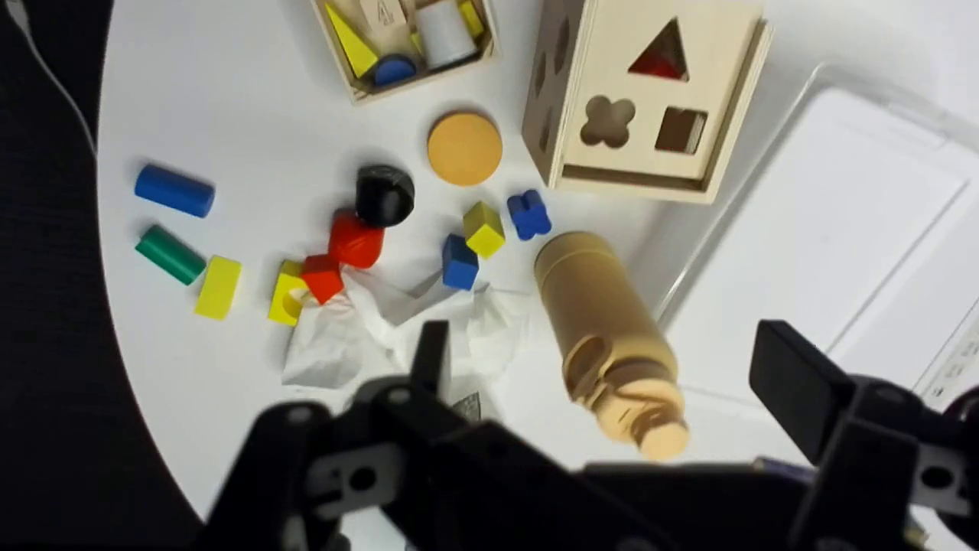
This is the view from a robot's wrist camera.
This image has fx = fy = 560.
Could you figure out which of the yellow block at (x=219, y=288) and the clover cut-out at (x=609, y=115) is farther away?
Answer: Probably the yellow block.
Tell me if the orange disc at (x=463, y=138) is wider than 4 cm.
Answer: Yes.
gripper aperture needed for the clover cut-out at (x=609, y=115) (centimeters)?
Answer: That'd be about 3.1 cm.
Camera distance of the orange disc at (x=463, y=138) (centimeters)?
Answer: Roughly 52.8 cm.
